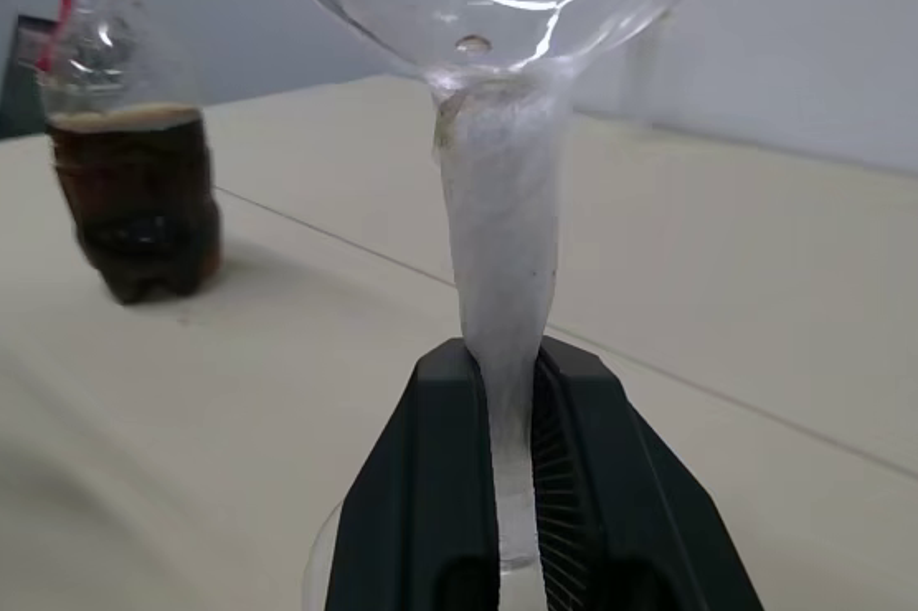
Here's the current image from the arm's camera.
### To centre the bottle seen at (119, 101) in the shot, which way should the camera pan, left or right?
left

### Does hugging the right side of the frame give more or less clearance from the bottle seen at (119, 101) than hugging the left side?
more

